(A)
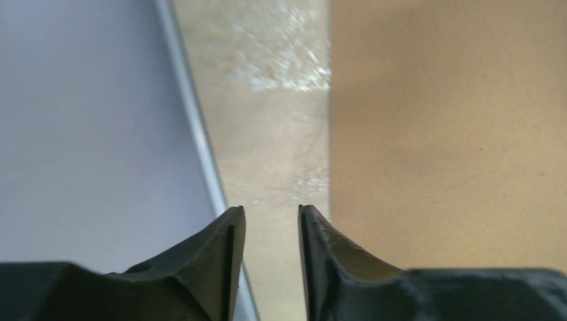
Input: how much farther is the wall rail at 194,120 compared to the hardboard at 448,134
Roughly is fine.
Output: about 59 millimetres
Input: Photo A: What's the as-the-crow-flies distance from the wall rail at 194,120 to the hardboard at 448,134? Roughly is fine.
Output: about 217 millimetres
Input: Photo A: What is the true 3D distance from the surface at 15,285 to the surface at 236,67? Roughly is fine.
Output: about 224 millimetres
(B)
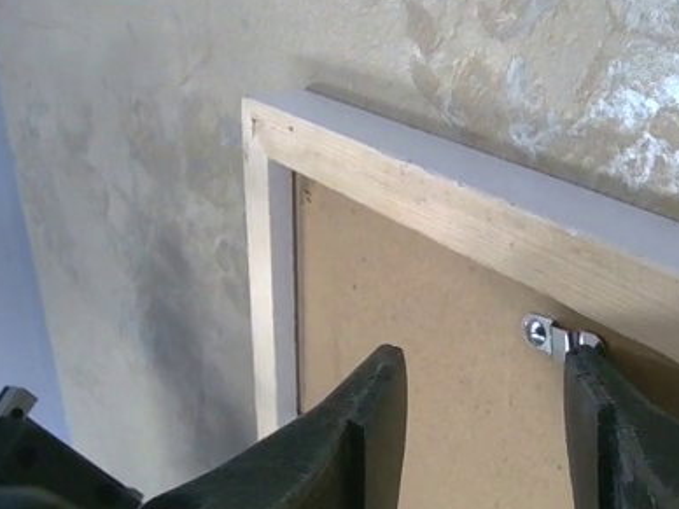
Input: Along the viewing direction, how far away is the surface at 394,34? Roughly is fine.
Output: about 191 millimetres
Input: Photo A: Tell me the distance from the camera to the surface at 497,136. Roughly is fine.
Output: about 206 millimetres
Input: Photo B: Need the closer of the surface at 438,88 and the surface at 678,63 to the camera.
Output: the surface at 678,63
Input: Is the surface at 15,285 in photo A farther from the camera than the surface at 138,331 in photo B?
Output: no
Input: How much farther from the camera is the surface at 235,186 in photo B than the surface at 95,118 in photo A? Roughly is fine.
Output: 80 millimetres
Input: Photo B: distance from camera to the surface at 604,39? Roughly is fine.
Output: about 137 millimetres
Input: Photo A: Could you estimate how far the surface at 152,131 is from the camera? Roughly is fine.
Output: about 258 millimetres
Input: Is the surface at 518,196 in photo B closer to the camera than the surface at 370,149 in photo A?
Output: yes
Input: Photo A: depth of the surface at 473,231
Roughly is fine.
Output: about 226 millimetres
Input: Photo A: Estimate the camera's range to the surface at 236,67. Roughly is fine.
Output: about 235 millimetres
